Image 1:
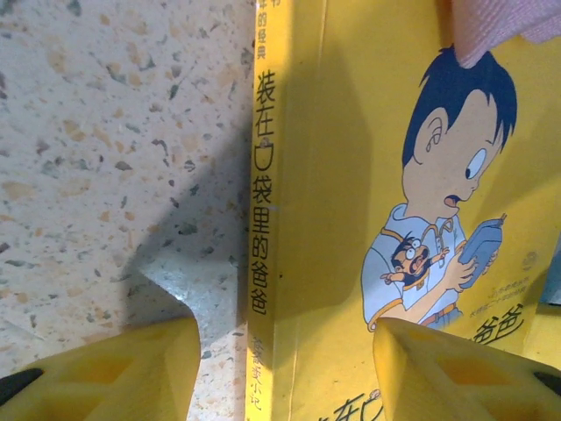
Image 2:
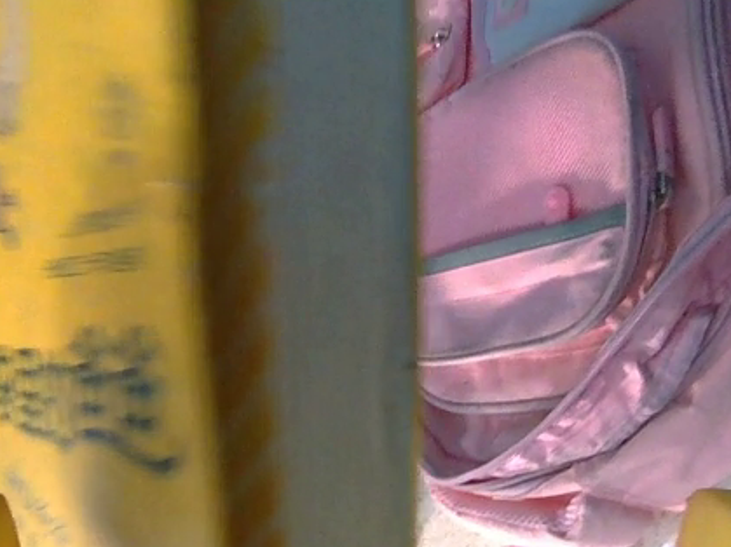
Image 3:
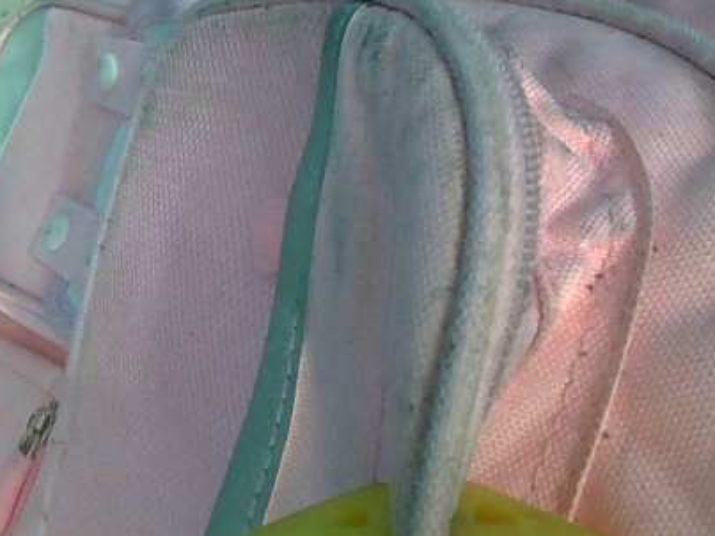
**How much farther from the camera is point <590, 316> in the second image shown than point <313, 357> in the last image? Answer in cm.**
17.5

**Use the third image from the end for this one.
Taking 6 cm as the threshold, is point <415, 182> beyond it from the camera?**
Yes.

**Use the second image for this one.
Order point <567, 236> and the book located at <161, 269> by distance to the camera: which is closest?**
book located at <161, 269>

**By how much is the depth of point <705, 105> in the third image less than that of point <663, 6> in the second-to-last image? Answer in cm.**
18.6

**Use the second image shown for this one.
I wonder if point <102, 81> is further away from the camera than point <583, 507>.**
No.

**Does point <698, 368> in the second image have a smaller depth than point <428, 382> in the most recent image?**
No.

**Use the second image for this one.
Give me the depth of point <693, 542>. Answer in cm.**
9.2

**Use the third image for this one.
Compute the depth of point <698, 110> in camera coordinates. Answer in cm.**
10.0

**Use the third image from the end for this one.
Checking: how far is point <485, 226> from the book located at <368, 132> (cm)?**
7.2

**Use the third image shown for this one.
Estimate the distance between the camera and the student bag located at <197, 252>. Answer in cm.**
13.2

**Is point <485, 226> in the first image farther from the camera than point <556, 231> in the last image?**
Yes.

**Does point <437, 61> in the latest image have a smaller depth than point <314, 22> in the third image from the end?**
No.

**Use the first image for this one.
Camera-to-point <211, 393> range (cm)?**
10.3

